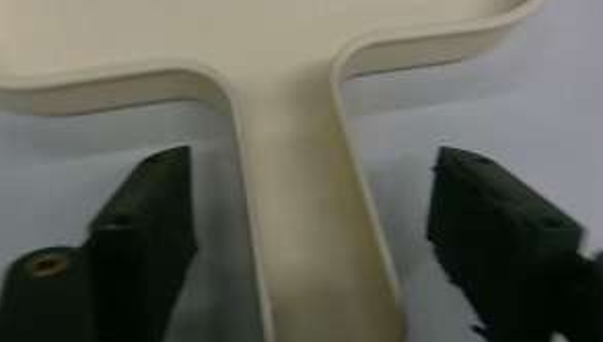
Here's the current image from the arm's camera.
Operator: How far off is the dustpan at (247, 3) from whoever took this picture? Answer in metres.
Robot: 0.137 metres
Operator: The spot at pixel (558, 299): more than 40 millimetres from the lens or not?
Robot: yep
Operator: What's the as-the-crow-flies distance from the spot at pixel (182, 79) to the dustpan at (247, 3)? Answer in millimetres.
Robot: 38 millimetres
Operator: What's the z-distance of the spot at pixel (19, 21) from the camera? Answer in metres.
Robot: 0.129 metres
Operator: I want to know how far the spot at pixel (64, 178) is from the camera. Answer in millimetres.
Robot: 114 millimetres
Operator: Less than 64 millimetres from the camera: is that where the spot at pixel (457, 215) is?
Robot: nope
